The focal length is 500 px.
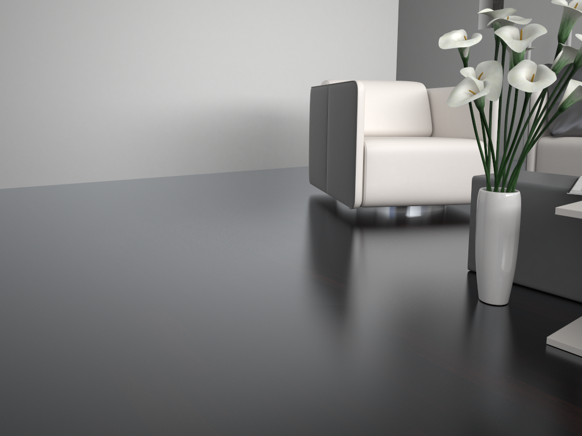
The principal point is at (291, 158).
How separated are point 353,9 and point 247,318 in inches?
157

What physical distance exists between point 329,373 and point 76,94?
9.53ft

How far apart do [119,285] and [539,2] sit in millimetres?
5393

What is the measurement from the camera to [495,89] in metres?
1.19

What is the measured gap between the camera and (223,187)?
3309 mm

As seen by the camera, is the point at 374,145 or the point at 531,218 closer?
the point at 531,218

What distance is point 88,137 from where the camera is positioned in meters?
3.40

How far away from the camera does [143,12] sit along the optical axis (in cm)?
355

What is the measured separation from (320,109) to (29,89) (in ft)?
6.08

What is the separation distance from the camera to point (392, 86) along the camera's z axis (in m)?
3.03

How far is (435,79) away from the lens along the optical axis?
646cm

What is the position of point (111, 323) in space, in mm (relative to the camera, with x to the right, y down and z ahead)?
(-434, 401, 1213)

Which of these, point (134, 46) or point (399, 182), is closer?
point (399, 182)

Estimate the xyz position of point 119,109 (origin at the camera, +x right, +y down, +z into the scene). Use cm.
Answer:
(-121, -34, 351)

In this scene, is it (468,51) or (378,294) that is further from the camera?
(378,294)

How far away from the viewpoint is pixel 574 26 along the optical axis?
16.6ft

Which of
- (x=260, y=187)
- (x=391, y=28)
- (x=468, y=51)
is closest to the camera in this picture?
(x=468, y=51)

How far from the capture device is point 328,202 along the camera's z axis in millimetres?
2801

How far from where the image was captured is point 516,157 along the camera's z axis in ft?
18.5

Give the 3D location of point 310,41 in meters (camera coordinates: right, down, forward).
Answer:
(0.17, -1.04, 4.46)

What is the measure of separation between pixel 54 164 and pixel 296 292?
8.07 ft

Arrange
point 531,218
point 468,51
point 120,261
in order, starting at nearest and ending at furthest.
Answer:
point 468,51 → point 531,218 → point 120,261

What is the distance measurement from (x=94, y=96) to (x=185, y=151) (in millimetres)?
775
